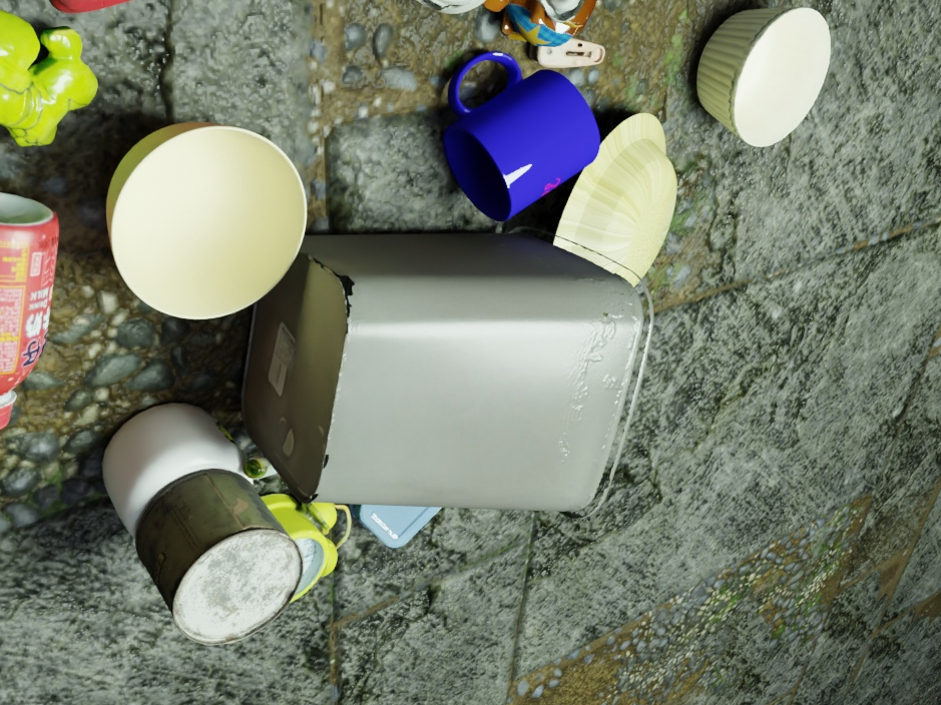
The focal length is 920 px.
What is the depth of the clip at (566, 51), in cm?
69.0
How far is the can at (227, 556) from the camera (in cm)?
61.2
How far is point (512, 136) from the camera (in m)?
0.63
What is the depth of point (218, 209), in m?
0.52
